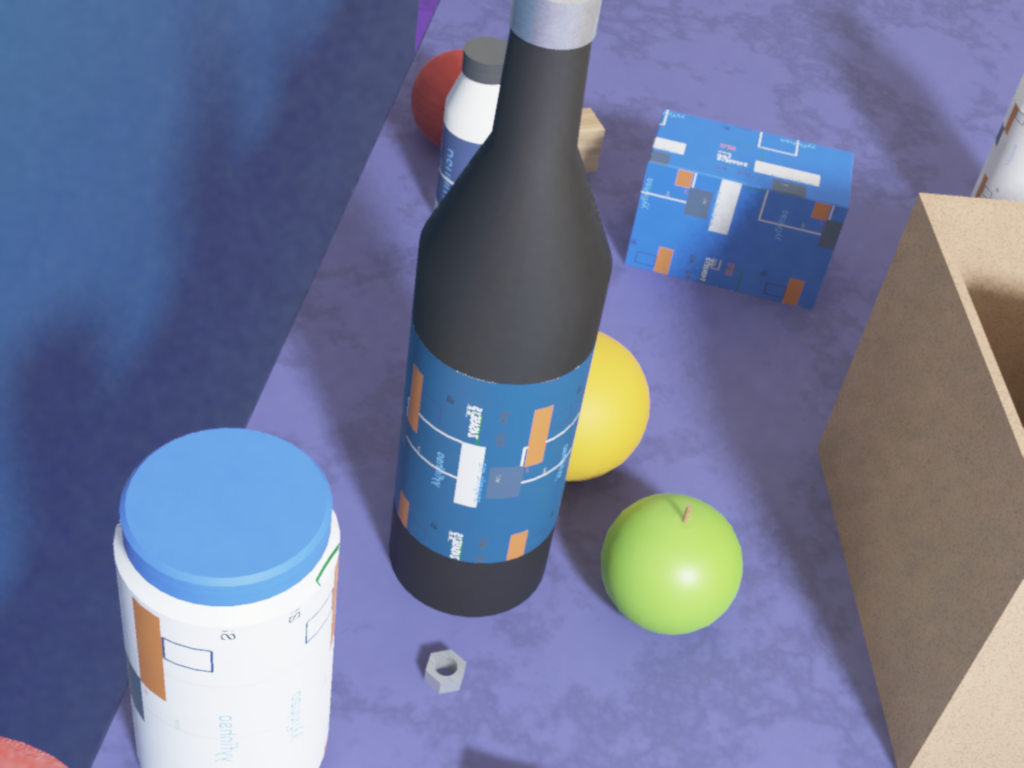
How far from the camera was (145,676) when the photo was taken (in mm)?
503

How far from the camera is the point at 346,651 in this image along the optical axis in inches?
24.57

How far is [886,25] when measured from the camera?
1.110 meters

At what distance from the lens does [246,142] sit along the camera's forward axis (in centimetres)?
118.1

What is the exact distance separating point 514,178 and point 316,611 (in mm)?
169

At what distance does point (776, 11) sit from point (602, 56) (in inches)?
6.83

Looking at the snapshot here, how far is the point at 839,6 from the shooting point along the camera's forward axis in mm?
1123

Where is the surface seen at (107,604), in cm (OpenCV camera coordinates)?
(-30.9, 16.9, 107.0)

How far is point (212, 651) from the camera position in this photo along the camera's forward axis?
476mm

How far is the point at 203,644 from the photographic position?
0.473 m

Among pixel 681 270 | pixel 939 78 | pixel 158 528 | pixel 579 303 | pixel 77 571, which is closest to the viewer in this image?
pixel 158 528

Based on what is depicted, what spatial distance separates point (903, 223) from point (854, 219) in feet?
0.109

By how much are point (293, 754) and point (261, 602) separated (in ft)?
0.328

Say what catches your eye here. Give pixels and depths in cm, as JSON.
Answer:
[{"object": "jar", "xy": [228, 602], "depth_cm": 46.3}, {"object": "box", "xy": [740, 209], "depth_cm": 80.3}]

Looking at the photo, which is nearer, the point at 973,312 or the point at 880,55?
the point at 973,312

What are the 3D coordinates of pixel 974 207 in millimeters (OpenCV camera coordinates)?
(211, -81, 639)

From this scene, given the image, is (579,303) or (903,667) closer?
(579,303)

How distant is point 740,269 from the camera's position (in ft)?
2.726
